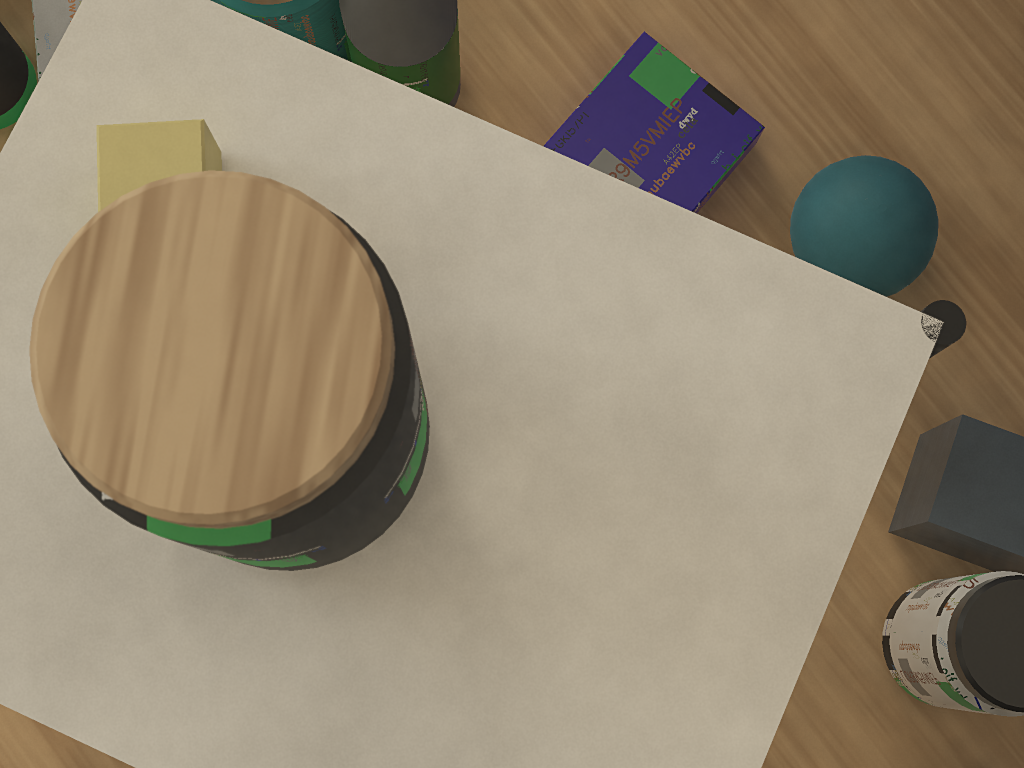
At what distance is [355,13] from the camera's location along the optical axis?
66.4 centimetres

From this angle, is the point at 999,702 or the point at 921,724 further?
the point at 921,724

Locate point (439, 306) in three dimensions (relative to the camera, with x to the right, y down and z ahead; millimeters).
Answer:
(-22, -24, 458)

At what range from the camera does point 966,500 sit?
679mm

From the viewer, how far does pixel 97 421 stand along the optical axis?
310 millimetres

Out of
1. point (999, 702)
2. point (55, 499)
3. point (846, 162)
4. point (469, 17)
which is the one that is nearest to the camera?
point (55, 499)

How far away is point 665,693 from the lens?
43.9cm

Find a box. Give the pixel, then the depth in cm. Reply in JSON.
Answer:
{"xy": [659, 128], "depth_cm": 74.9}

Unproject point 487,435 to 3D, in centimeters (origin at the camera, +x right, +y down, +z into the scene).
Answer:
(-0.7, 1.6, 45.2)

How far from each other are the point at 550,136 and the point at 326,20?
140 millimetres

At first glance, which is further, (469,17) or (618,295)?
(469,17)

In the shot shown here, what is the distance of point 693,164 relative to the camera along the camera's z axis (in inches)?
29.37

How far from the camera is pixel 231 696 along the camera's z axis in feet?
1.43

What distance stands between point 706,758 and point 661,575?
55 millimetres

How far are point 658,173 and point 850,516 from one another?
330 mm

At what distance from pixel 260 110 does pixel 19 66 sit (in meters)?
0.33

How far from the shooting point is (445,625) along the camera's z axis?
17.39 inches

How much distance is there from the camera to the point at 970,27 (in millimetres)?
791
